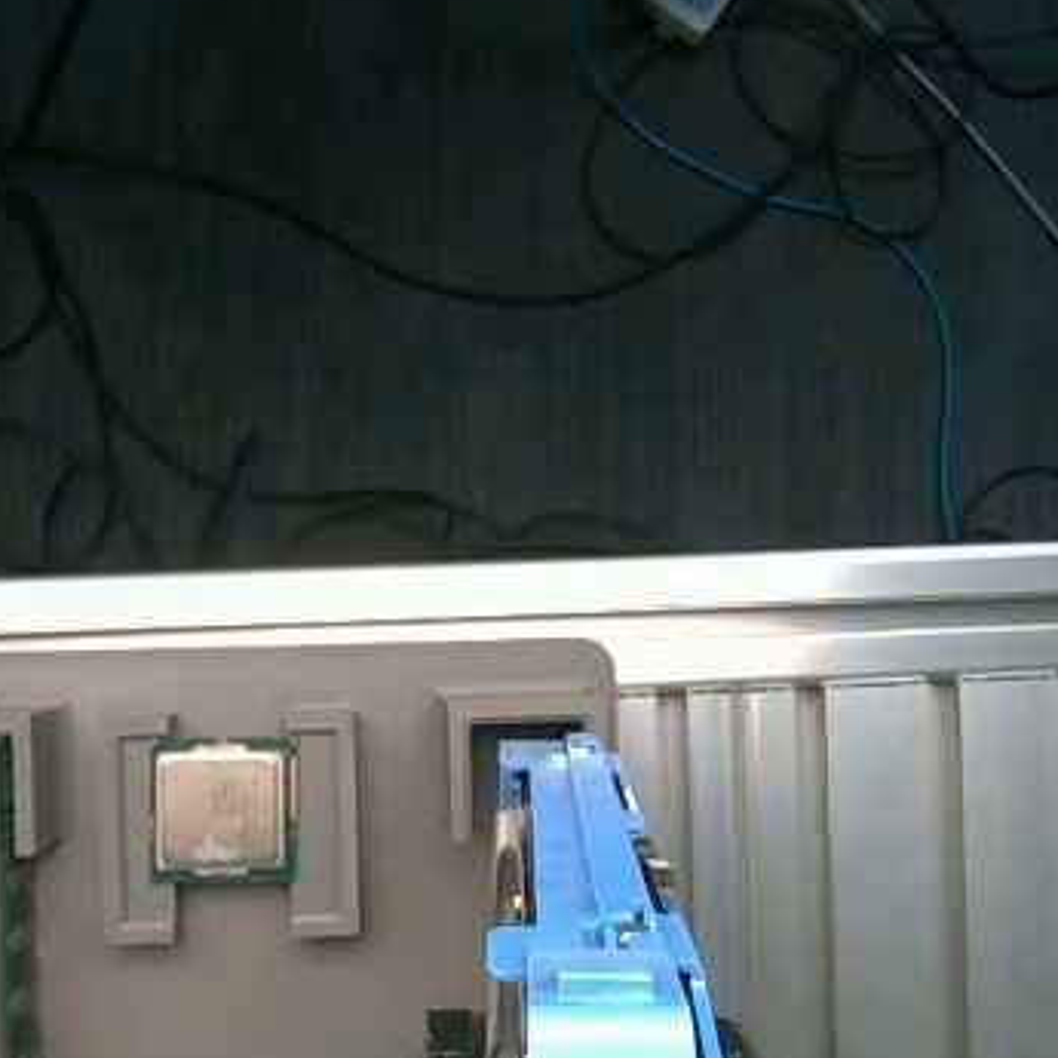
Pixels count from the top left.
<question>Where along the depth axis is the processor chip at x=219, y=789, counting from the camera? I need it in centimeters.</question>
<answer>31.3cm</answer>
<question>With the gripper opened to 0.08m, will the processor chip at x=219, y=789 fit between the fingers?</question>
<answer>yes</answer>
